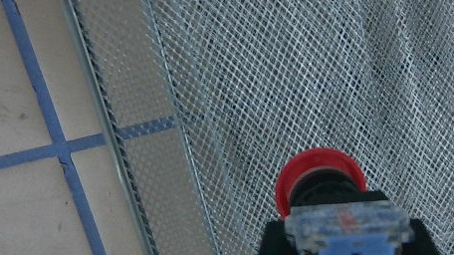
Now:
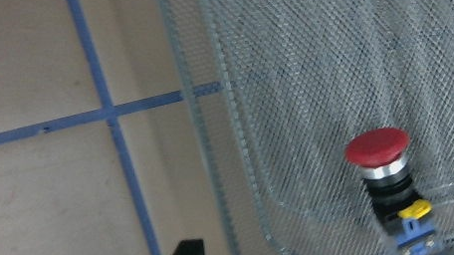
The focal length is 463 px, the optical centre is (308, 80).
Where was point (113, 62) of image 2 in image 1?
[64, 92]
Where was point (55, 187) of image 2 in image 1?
[1, 231]
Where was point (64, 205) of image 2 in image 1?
[12, 250]
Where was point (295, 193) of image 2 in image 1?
hidden
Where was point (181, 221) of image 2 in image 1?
out of view
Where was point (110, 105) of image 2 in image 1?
[61, 140]
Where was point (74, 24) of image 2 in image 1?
[17, 49]
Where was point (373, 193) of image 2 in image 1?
moved
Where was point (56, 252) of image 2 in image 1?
out of view
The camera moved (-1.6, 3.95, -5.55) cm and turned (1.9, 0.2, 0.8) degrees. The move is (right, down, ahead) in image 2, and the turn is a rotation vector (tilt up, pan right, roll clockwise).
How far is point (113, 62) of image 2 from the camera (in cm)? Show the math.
Same point in image 1: (64, 92)
Lens distortion: small
Without the rotation = (64, 92) rotated by (-1.9, -0.2, -0.8) degrees = (62, 111)
Shift in x = 62 - 113 = -51 px
Pixels from centre = 62 - 308 = -246 px
Depth = (focal length * move right - pixels from centre * move ahead) / shift = (463 * (-1.6) - (-246) * (-5.55)) / (-51) = (-740.8 - 1365.3) / (-51) = -2106.1 / (-51) = 41.3 cm
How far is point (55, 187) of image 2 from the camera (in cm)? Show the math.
Same point in image 1: (1, 231)
Lens distortion: small
Without the rotation = (1, 231) rotated by (-1.9, -0.2, -0.8) degrees = (-3, 253)
Shift in y = 253 - 187 = 66 px
Pixels from centre = 253 - 80 = 173 px
Depth = (focal length * move down - pixels from centre * move ahead) / shift = (463 * 3.95 - 173 * (-5.55)) / 66 = (1828.85 - (-960.15)) / 66 = 2789 / 66 = 42.3 cm
